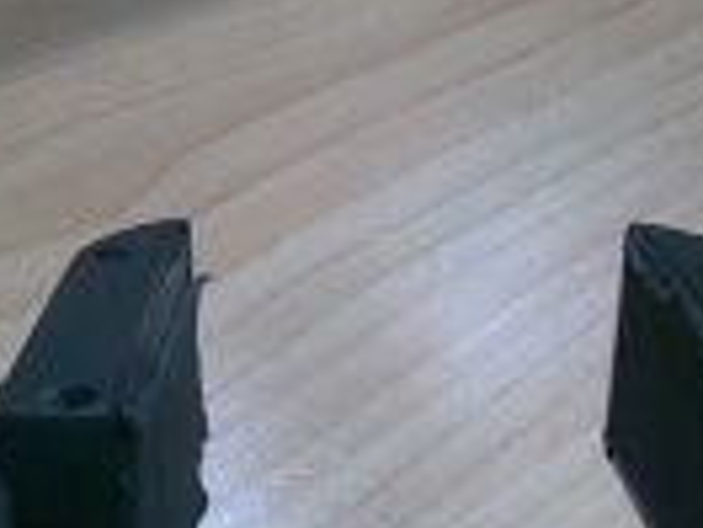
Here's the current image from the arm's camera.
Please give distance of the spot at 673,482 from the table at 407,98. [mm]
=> about 129 mm
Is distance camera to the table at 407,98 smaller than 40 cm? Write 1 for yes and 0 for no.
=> 1
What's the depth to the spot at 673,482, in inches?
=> about 3.8 in
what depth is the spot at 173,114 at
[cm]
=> about 19.7 cm
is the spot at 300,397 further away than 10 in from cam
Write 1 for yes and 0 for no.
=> 0
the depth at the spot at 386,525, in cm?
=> about 16.4 cm
